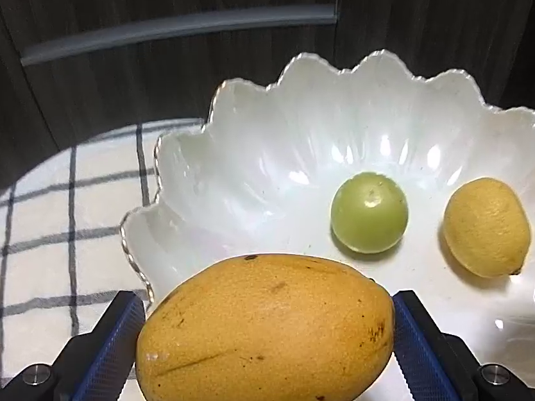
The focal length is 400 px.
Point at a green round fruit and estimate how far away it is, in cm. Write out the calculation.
Location: (371, 206)
Opposite edges: (356, 252), (382, 175)
Size in pixels = sqrt((382 - 356)^2 + (252 - 175)^2) = 81 px
Actual size: about 4.8 cm
Distance from the camera = focal length * actual size / size in pixels = 400 * 4.8 / 81 = 23.7 cm
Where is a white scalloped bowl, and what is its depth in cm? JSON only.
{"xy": [249, 181], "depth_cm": 26.8}
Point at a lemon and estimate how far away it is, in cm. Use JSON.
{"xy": [485, 227], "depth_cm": 20.1}
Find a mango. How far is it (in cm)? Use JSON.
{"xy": [260, 337], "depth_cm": 9.3}
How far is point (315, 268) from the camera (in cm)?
10.6
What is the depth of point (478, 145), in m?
0.27
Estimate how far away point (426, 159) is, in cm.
28.6
